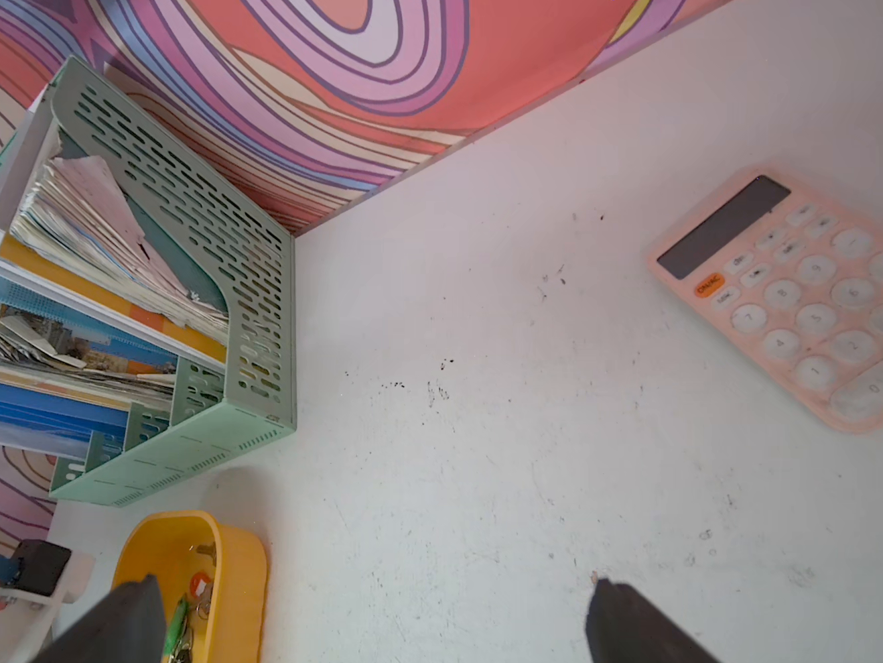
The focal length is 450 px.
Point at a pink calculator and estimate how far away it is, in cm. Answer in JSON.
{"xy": [843, 308], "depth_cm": 24.2}
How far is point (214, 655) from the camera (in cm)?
34.6
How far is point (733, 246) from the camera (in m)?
0.282
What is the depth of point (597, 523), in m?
0.281
